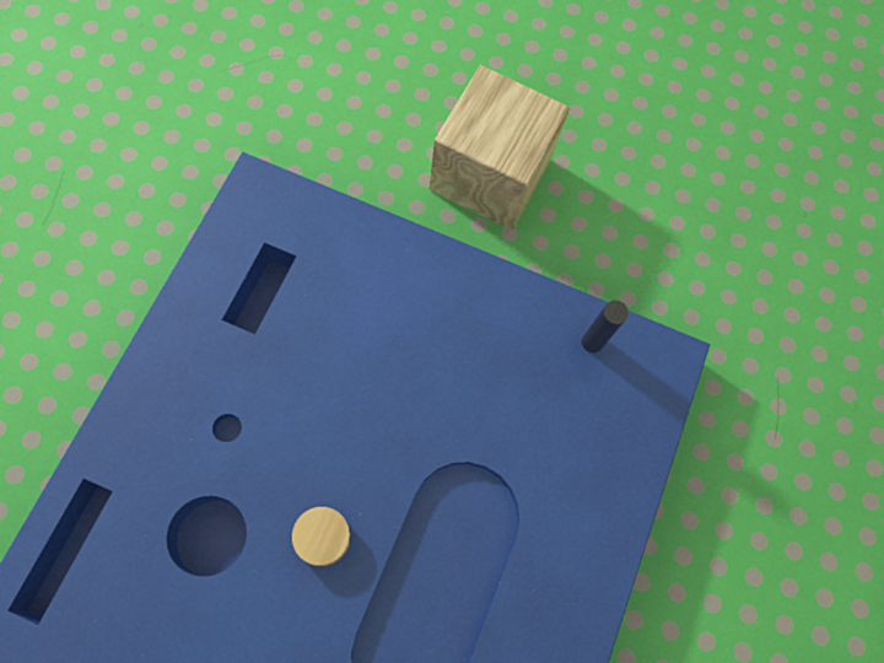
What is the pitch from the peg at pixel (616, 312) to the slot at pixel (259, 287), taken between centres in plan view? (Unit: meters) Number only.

0.120

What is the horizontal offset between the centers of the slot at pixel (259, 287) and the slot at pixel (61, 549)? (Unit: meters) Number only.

0.106

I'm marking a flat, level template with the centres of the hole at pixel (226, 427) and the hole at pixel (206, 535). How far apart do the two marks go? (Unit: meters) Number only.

0.035

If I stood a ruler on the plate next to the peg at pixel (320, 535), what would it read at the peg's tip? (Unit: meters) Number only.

0.008

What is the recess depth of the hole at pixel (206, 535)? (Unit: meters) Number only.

0.014

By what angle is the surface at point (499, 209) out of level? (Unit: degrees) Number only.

90

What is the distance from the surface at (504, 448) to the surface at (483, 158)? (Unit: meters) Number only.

0.102

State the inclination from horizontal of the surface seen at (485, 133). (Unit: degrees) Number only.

0

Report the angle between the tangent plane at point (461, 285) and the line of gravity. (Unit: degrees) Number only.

90

